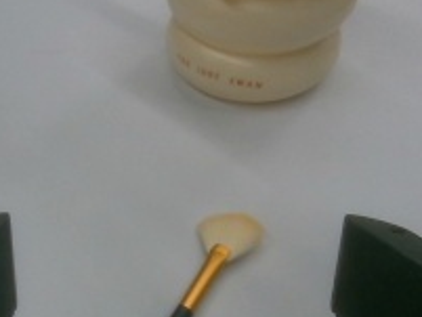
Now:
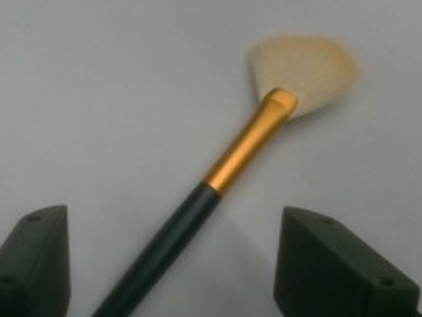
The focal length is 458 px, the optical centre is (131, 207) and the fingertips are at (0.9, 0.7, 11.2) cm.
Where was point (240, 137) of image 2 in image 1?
[199, 275]
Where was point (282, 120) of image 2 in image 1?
[223, 263]
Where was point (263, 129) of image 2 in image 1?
[212, 269]
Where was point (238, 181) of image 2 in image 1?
[202, 302]
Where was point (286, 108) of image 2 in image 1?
[224, 255]
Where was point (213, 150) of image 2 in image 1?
[180, 286]
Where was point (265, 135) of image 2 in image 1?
[214, 272]
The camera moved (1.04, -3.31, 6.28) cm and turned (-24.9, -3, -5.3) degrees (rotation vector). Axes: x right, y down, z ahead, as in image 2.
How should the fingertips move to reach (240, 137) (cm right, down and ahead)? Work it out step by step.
Same point in image 1: (199, 275)
Lens distortion: small
With the camera's turn undone = (199, 275) rotated by (24.9, 3, 5.3) degrees = (229, 79)
Shift in y = 79 - 137 = -58 px
Pixels from centre = 79 - 207 = -128 px
Depth = (focal length * move down - pixels from centre * move ahead) / shift = (458 * (-3.31) - (-128) * 6.28) / (-58) = (-1515.98 - (-803.84)) / (-58) = -712.14 / (-58) = 12.3 cm
Right of the camera = (x - centre x) * depth / focal length = (240 - 131) * 12.3 / 458 = 2.9 cm
Down from the camera = (y - centre y) * depth / focal length = (137 - 207) * 12.3 / 458 = -1.9 cm
Offset = (right, down, depth) - fingertips = (2.9, -1.9, 12.3) - (0.9, 0.7, 11.2) = (2.0, -2.6, 1.1) cm
Would the fingertips close on that exact spot? no
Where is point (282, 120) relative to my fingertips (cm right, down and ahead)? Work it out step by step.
Same point in image 1: (223, 263)
Lens distortion: small
With the camera's turn undone = (223, 263) rotated by (24.9, 3, 5.3) degrees = (256, 69)
Shift in y = 69 - 120 = -51 px
Pixels from centre = 69 - 207 = -138 px
Depth = (focal length * move down - pixels from centre * move ahead) / shift = (458 * (-3.31) - (-138) * 6.28) / (-51) = (-1515.98 - (-866.64)) / (-51) = -649.34 / (-51) = 12.7 cm
Right of the camera = (x - centre x) * depth / focal length = (282 - 131) * 12.7 / 458 = 4.2 cm
Down from the camera = (y - centre y) * depth / focal length = (120 - 207) * 12.7 / 458 = -2.4 cm
Offset = (right, down, depth) - fingertips = (4.2, -2.4, 12.7) - (0.9, 0.7, 11.2) = (3.3, -3.1, 1.5) cm
Would the fingertips close on that exact spot? no
